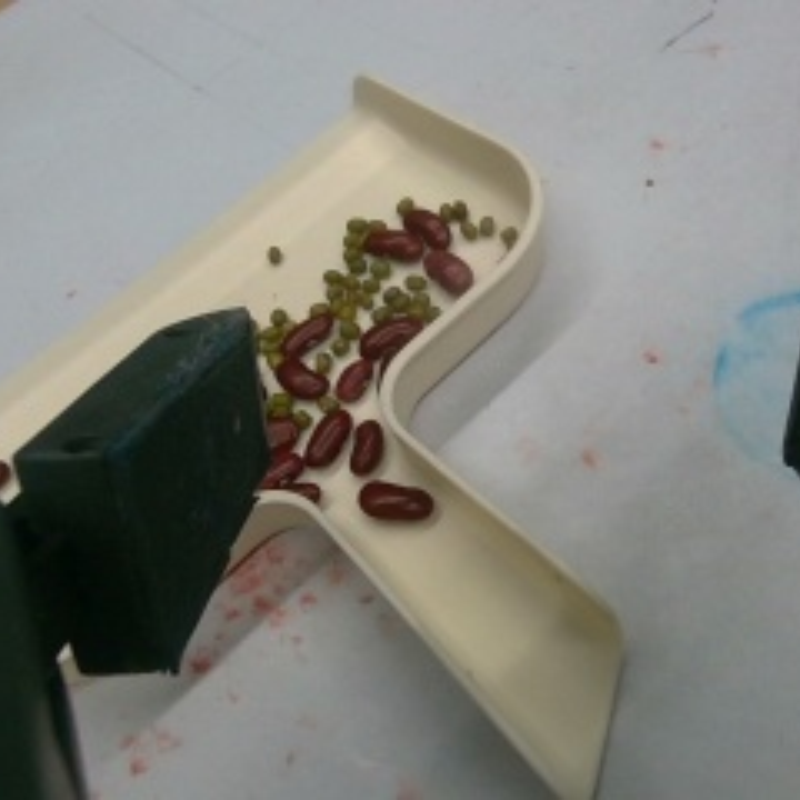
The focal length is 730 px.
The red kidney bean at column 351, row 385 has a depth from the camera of 0.179 m.
